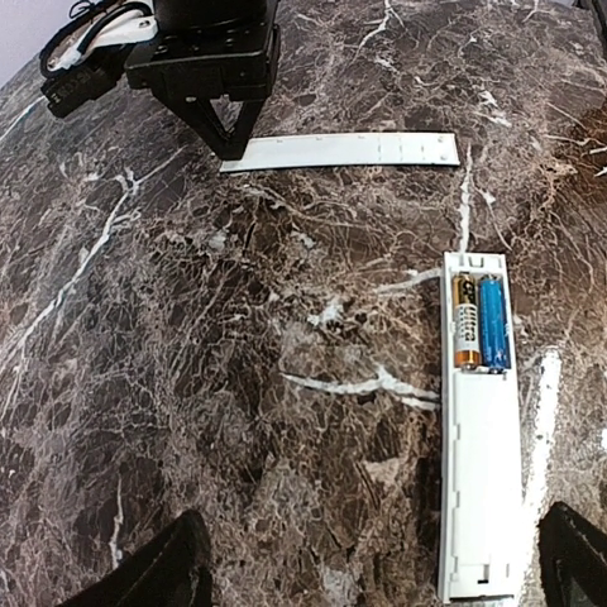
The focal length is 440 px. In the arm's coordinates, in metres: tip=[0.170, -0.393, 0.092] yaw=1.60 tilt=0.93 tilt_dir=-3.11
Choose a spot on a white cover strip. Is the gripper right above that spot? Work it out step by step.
White cover strip: at (335, 148)
Spot straight below the gripper: (376, 531)
Gap right in the image ~ -0.022 m
Gap up in the image ~ 0.217 m
Image right, in the arm's axes = (cos(yaw), sin(yaw)) = (cos(1.60), sin(1.60)) = (-0.029, 1.000)
Image up, in the arm's axes = (-sin(yaw), cos(yaw)) = (-1.000, -0.029)
Move = gap right * image right + gap up * image up = -0.022 * (-0.029, 1.000) + 0.217 * (-1.000, -0.029) = (-0.216, -0.028) m
Goal = tip + move = (0.170, -0.393) + (-0.216, -0.028) = (-0.046, -0.421) m
Distance to move = sqrt((-0.216)**2 + (-0.028)**2) = 0.218 m
Lined up (within 0.02 m)? 0.218 >= 0.02, so no
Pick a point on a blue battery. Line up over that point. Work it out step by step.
Blue battery: at (491, 290)
Spot straight below the gripper: (376, 531)
Gap right in the image ~ 0.053 m
Gap up in the image ~ 0.099 m
Image right, in the arm's axes = (cos(yaw), sin(yaw)) = (cos(1.60), sin(1.60)) = (-0.029, 1.000)
Image up, in the arm's axes = (-sin(yaw), cos(yaw)) = (-1.000, -0.029)
Move = gap right * image right + gap up * image up = 0.053 * (-0.029, 1.000) + 0.099 * (-1.000, -0.029) = (-0.101, 0.050) m
Goal = tip + move = (0.170, -0.393) + (-0.101, 0.050) = (0.069, -0.343) m
Distance to move = sqrt((-0.101)**2 + 0.050**2) = 0.113 m
Lined up already (within 0.02 m)? 0.113 >= 0.02, so no
